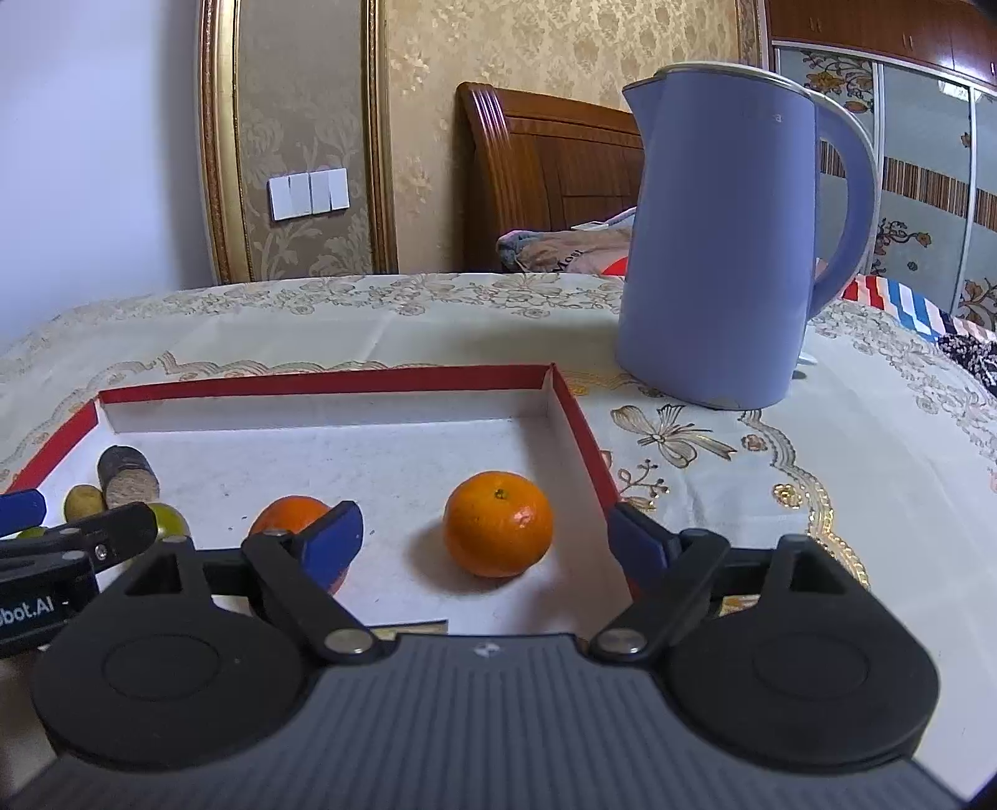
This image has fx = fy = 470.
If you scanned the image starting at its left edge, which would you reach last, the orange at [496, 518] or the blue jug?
the blue jug
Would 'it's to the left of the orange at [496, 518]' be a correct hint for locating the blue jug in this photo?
no
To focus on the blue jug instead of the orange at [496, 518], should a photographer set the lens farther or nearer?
farther
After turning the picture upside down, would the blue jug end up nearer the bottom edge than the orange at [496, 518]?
yes
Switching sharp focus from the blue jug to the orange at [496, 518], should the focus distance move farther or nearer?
nearer
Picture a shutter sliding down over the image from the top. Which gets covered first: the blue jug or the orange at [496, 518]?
the blue jug
